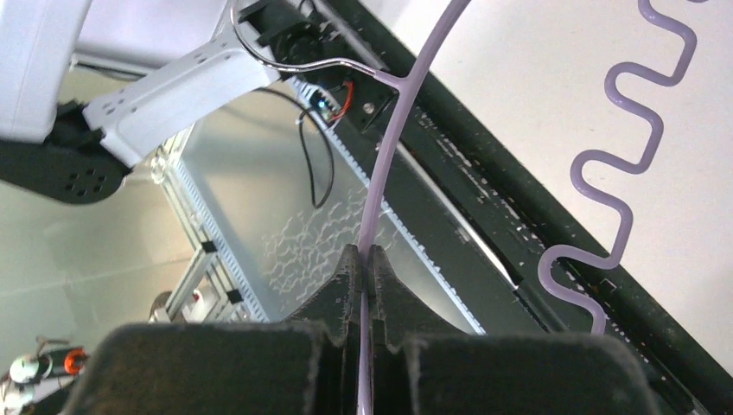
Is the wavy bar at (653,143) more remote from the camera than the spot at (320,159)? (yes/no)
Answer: No
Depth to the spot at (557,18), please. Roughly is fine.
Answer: 37 centimetres
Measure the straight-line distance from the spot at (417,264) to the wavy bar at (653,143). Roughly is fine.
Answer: 28 centimetres
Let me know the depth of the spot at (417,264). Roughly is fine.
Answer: 49 centimetres
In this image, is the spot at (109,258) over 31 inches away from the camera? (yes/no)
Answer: Yes
